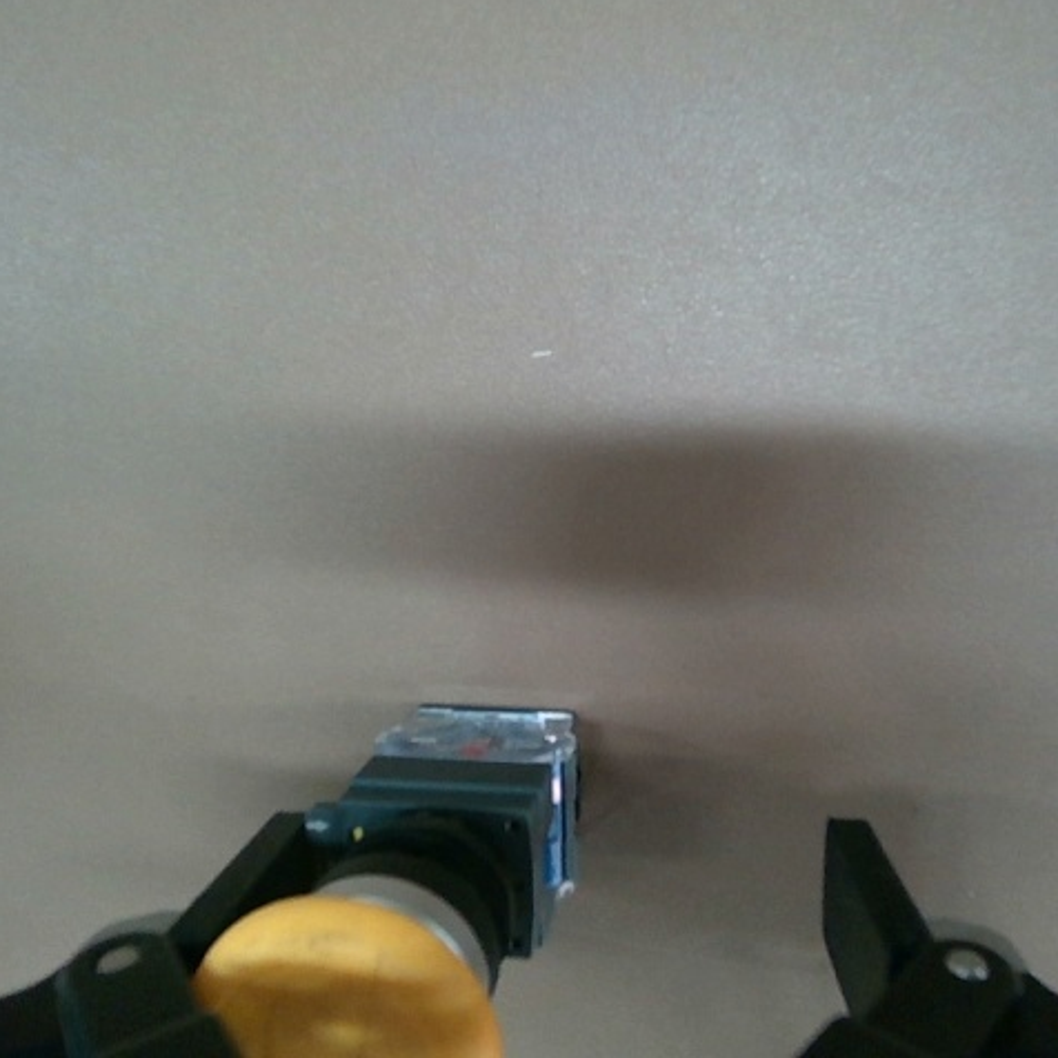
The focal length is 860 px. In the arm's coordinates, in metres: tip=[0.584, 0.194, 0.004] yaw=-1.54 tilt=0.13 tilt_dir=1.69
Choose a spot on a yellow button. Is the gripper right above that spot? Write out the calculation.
Yellow button: pixel (345, 983)
Spot straight below the gripper: (580, 841)
Error right in the image ≈ -0.016 m
Error up in the image ≈ 0.014 m (measured parallel to the ground, though from here the point appears below the landing spot)
Image right, in the arm's axes = (cos(yaw), sin(yaw)) = (cos(-1.54), sin(-1.54)) = (0.031, -1.000)
Image up, in the arm's axes = (-sin(yaw), cos(yaw)) = (1.000, 0.031)
Move = error right * image right + error up * image up = -0.016 * (0.031, -1.000) + 0.014 * (1.000, 0.031) = (0.014, 0.016) m
Goal = tip + move = (0.584, 0.194) + (0.014, 0.016) = (0.598, 0.210) m
Distance to move = sqrt(0.014^2 + 0.016^2) = 0.021 m
Lined up (within 0.02 m)? 0.021 >= 0.02, so no
